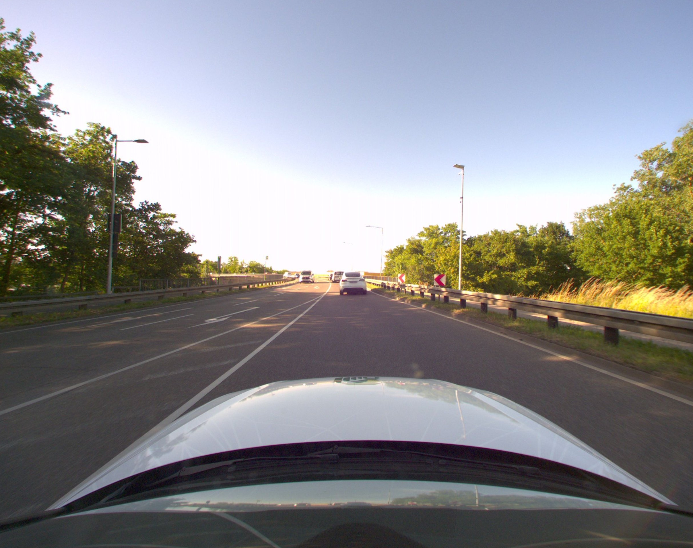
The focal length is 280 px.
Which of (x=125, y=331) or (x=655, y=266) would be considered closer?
(x=125, y=331)

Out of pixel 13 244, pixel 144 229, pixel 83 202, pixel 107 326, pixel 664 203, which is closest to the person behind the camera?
pixel 107 326

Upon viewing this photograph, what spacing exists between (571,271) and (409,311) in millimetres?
46213

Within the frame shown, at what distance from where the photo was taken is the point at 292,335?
6.94 m

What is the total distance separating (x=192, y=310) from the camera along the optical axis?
12.9m

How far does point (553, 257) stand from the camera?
131ft

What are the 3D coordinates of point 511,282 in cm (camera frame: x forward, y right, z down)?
(2846, 1713, 83)

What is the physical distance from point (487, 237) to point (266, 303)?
32750 millimetres

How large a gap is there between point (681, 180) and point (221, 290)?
247 ft

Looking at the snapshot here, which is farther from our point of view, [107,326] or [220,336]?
[107,326]

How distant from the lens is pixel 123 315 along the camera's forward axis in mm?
11715

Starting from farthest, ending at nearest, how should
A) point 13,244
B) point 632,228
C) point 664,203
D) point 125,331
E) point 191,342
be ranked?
point 664,203 → point 632,228 → point 13,244 → point 125,331 → point 191,342

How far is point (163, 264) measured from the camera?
69.7ft

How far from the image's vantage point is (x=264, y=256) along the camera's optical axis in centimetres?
3218

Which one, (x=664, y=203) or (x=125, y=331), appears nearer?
(x=125, y=331)

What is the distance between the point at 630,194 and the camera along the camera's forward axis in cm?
4264

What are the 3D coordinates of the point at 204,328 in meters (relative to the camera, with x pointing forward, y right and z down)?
(8.18, -4.09, 1.56)

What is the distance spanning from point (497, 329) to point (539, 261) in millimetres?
33351

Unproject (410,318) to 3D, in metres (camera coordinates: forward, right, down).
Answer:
(9.11, 2.11, 1.45)

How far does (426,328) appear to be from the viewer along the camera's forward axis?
7.54 metres

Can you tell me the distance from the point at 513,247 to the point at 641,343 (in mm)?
32605

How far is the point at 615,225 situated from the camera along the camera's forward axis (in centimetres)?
3124

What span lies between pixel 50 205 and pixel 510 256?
39.9m
